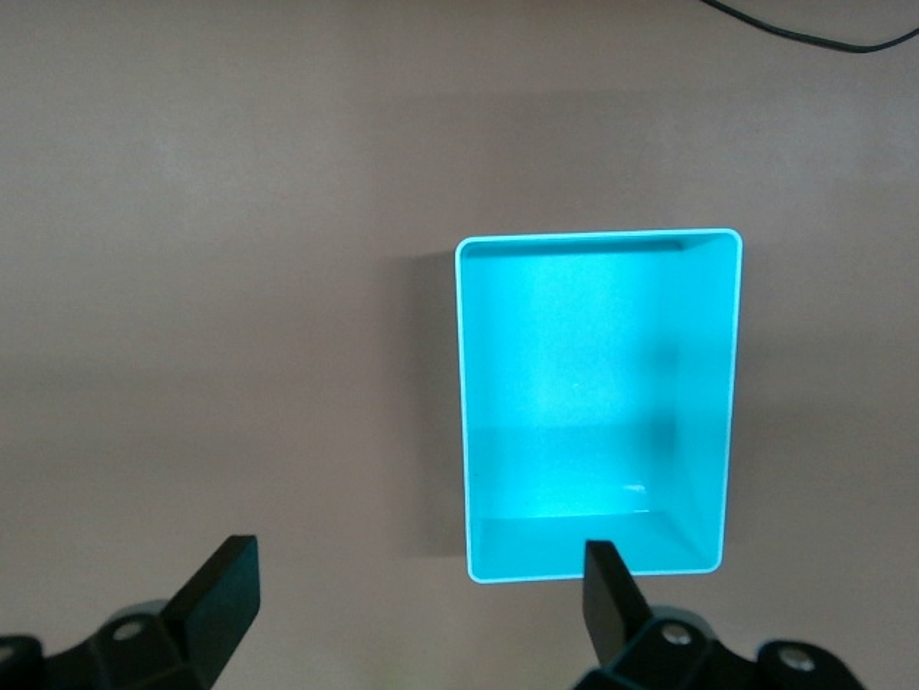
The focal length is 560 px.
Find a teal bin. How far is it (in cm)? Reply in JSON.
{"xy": [598, 337], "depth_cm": 58.2}
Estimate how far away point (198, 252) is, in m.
0.560
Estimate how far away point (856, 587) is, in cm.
64.5
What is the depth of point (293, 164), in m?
0.545
